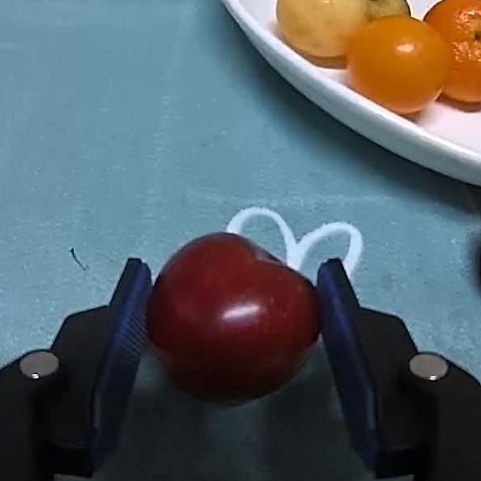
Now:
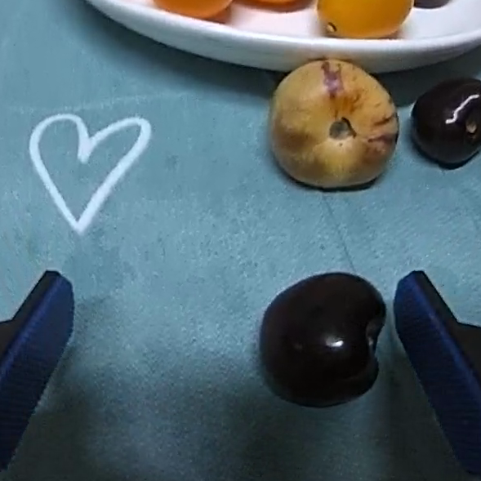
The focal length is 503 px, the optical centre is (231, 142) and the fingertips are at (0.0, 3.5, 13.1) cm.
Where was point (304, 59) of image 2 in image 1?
out of view
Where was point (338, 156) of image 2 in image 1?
out of view
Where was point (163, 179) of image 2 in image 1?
[383, 300]
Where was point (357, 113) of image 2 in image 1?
out of view
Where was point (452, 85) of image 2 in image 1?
out of view
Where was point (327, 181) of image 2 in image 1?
out of view
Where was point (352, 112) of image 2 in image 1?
out of view
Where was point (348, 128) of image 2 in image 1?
out of view
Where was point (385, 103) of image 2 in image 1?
out of view
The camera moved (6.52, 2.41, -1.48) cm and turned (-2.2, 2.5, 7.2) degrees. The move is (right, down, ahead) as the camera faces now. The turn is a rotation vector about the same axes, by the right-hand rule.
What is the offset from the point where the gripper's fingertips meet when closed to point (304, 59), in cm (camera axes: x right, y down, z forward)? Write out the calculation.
Match in image 1: out of view, so can't triangulate
Depth by eye ≈ 16.0 cm
Right of the camera = (x - centre x) × depth / focal length = (304 - 231) × 16.0 / 503 = 2.3 cm
Down from the camera = (y - centre y) × depth / focal length = (59 - 142) × 16.0 / 503 = -2.6 cm
From the fingertips = (right, down, depth) - fingertips = (2.3, -2.6, 16.0) - (0.0, 3.5, 13.1) = (2.3, -6.1, 2.9) cm
Would the fingertips close on that exact spot? no
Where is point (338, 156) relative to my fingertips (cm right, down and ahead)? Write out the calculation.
Match in image 1: out of view, so can't triangulate
Depth by eye ≈ 14.7 cm
Right of the camera = (x - centre x) × depth / focal length = (338 - 231) × 14.7 / 503 = 3.1 cm
Down from the camera = (y - centre y) × depth / focal length = (156 - 142) × 14.7 / 503 = 0.4 cm
From the fingertips = (right, down, depth) - fingertips = (3.1, 0.4, 14.7) - (0.0, 3.5, 13.1) = (3.1, -3.1, 1.6) cm
Would the fingertips close on that exact spot? no
